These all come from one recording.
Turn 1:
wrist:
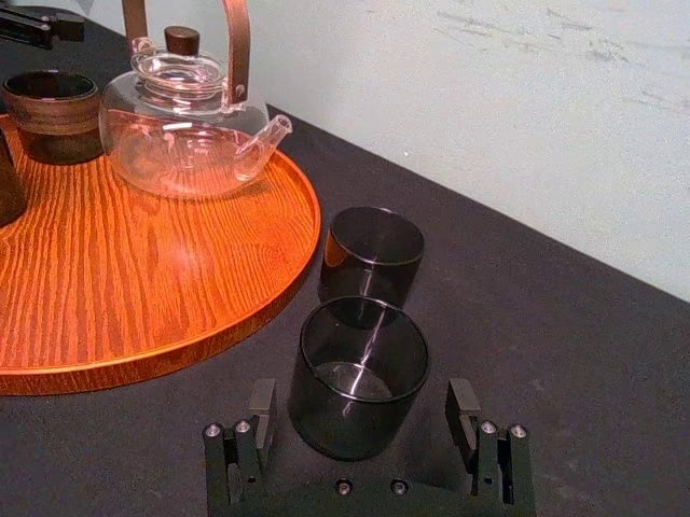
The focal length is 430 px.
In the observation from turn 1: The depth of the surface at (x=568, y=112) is 38.9 cm.
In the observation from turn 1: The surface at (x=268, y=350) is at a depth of 26.8 cm.
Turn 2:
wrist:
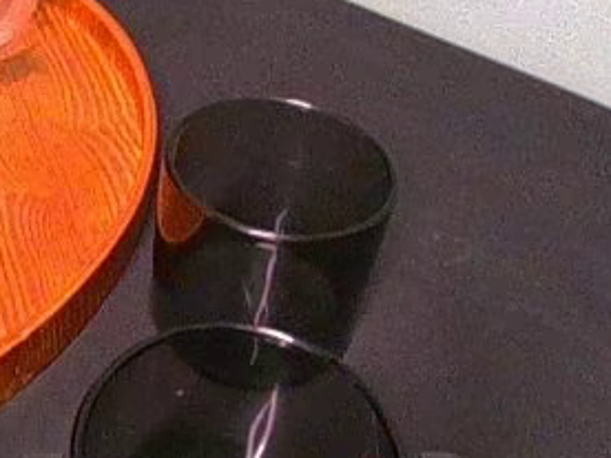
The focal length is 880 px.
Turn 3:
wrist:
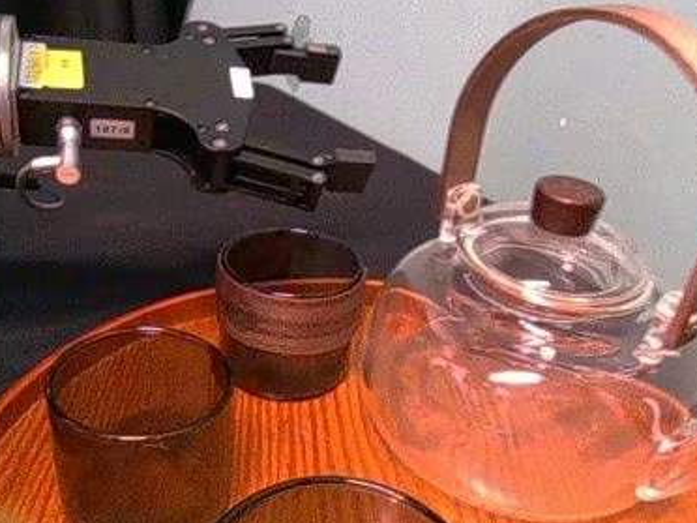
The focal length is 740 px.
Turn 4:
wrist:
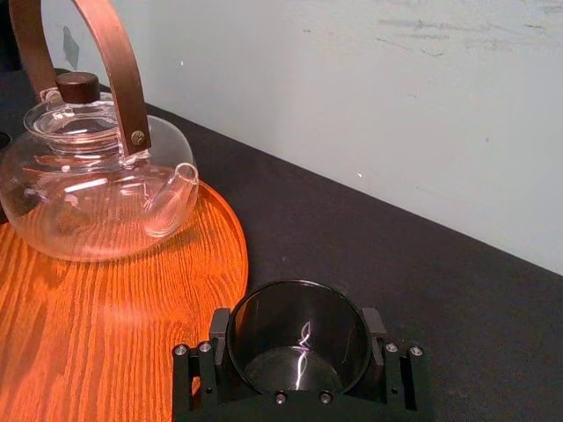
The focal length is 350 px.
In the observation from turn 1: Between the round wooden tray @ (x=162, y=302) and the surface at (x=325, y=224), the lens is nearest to the round wooden tray @ (x=162, y=302).
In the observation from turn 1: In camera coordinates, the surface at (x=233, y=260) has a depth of 32.1 cm.
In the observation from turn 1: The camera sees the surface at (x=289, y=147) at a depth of 49.0 cm.
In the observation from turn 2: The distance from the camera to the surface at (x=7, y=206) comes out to 29.0 cm.
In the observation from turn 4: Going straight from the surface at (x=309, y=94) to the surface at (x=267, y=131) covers 8.1 cm.
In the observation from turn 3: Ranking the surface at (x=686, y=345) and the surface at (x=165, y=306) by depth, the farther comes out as the surface at (x=165, y=306).
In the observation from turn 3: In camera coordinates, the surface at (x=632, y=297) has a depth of 27.9 cm.
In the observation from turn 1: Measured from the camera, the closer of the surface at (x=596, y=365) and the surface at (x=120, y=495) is the surface at (x=120, y=495).
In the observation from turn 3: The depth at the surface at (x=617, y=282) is 28.5 cm.
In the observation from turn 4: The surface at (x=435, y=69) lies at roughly 28.1 cm from the camera.
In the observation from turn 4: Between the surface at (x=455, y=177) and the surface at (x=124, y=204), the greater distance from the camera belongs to the surface at (x=455, y=177).
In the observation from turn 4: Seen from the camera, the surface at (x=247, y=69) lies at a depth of 40.6 cm.
